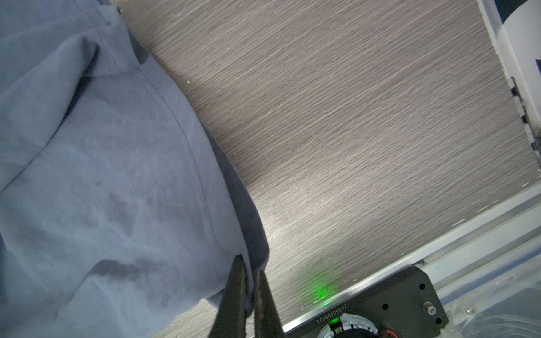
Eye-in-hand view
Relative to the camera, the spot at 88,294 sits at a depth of 16.5 centimeters.
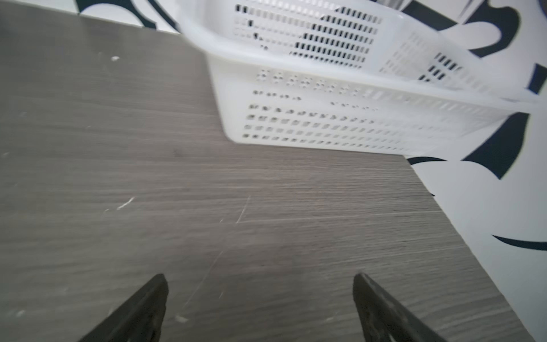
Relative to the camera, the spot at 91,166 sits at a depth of 16.1 centimeters.
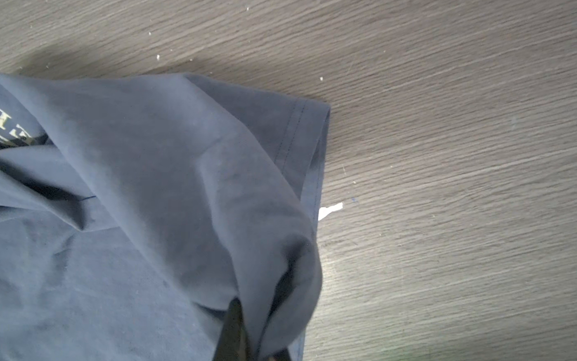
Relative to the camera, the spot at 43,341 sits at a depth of 23.4 centimeters.
